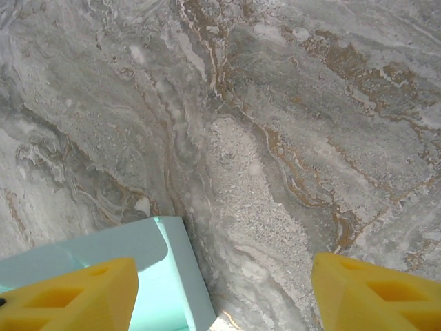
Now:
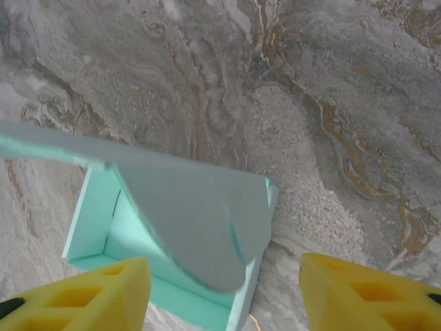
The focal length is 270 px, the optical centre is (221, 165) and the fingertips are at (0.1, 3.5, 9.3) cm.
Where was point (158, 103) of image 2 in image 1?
[134, 139]
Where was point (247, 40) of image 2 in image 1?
[203, 79]
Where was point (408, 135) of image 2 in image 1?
[335, 152]
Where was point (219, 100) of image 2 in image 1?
[184, 132]
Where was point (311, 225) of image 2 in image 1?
[266, 233]
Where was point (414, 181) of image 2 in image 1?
[342, 189]
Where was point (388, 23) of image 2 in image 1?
[313, 60]
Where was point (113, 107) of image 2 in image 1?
[96, 144]
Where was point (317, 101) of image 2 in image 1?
[263, 129]
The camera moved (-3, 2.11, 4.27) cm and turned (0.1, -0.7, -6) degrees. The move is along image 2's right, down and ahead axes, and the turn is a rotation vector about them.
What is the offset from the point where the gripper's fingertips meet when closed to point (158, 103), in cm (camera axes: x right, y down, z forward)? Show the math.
Match in image 1: (134, 139)
Lens distortion: small
Without the rotation = (134, 139) rotated by (-0.1, 0.7, 6) degrees = (141, 131)
Parallax in y = 131 - 103 = 28 px
Pixels from centre = 131 - 165 = -34 px
Depth = (focal length × move down - pixels from centre × move ahead) / parallax = (270 × 2.11 - (-34) × 4.27) / 28 = (569.7 - (-145.18)) / 28 = 714.88 / 28 = 25.5 cm
Right of the camera = (x - centre x) × depth / focal length = (158 - 221) × 25.5 / 270 = -6.0 cm
Down from the camera = (y - centre y) × depth / focal length = (103 - 165) × 25.5 / 270 = -5.9 cm
From the fingertips = (right, down, depth) - fingertips = (-6.0, -5.9, 25.5) - (0.1, 3.5, 9.3) = (-6.1, -9.4, 16.2) cm
Would the fingertips close on that exact spot? no
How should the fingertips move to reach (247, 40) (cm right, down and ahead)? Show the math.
Match in image 1: (203, 79)
Lens distortion: small
Without the rotation = (203, 79) rotated by (-0.1, 0.7, 6) degrees = (215, 78)
Parallax in y = 78 - 40 = 38 px
Pixels from centre = 78 - 165 = -87 px
Depth = (focal length × move down - pixels from centre × move ahead) / parallax = (270 × 2.11 - (-87) × 4.27) / 38 = (569.7 - (-371.49)) / 38 = 941.19 / 38 = 24.8 cm
Right of the camera = (x - centre x) × depth / focal length = (247 - 221) × 24.8 / 270 = 2.4 cm
Down from the camera = (y - centre y) × depth / focal length = (40 - 165) × 24.8 / 270 = -11.5 cm
From the fingertips = (right, down, depth) - fingertips = (2.4, -11.5, 24.8) - (0.1, 3.5, 9.3) = (2.3, -15.0, 15.5) cm
Would the fingertips close on that exact spot? no
